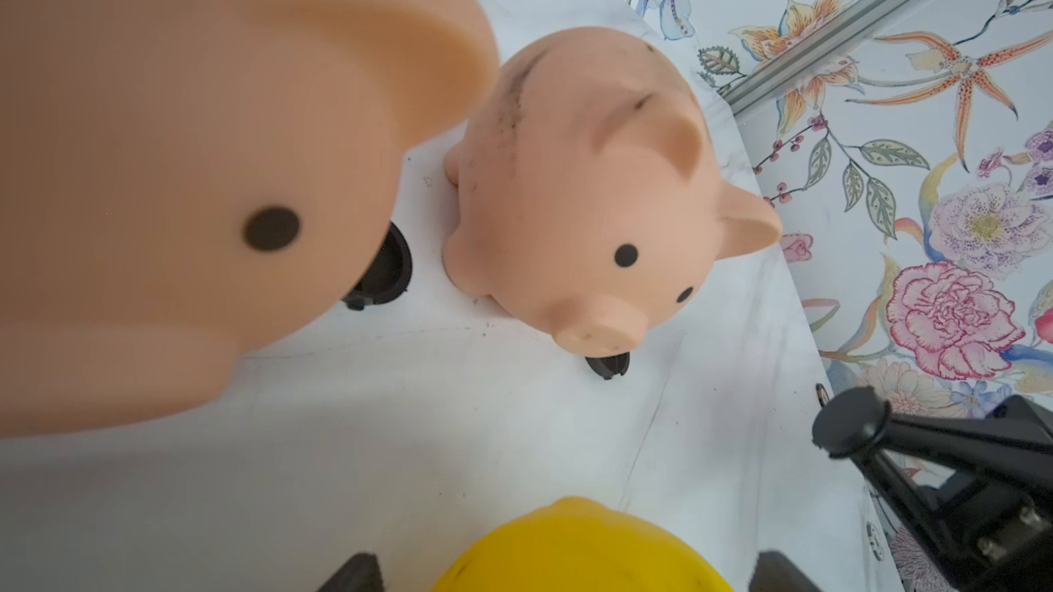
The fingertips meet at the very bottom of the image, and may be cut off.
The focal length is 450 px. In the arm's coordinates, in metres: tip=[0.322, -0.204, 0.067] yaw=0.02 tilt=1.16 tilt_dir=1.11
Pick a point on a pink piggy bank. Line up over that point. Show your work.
Pink piggy bank: pixel (602, 211)
Going straight down, the gripper lands at: (407, 581)
Error right in the picture ≈ 0.006 m
Error up in the picture ≈ 0.092 m
Picture right, in the arm's axes = (cos(yaw), sin(yaw)) = (cos(0.02), sin(0.02)) = (1.000, 0.020)
Picture up, in the arm's axes = (-sin(yaw), cos(yaw)) = (-0.020, 1.000)
Move = error right · picture right + error up · picture up = 0.006 · (1.000, 0.020) + 0.092 · (-0.020, 1.000) = (0.004, 0.092) m
New position = tip + move = (0.322, -0.204) + (0.004, 0.092) = (0.326, -0.112) m
Distance to move = √(0.004² + 0.092²) = 0.092 m
Lined up before the move (within 0.02 m)? 0.092 ≥ 0.02, so no
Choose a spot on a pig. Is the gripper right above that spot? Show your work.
Pig: pixel (191, 94)
Going straight down, the gripper lands at: (407, 581)
Error right in the picture ≈ -0.083 m
Error up in the picture ≈ 0.045 m
Picture right, in the arm's axes = (cos(yaw), sin(yaw)) = (cos(0.02), sin(0.02)) = (1.000, 0.020)
Picture up, in the arm's axes = (-sin(yaw), cos(yaw)) = (-0.020, 1.000)
Move = error right · picture right + error up · picture up = -0.083 · (1.000, 0.020) + 0.045 · (-0.020, 1.000) = (-0.084, 0.043) m
New position = tip + move = (0.322, -0.204) + (-0.084, 0.043) = (0.238, -0.161) m
Distance to move = √((-0.084)² + 0.043²) = 0.094 m
Lined up (within 0.02 m)? 0.094 ≥ 0.02, so no
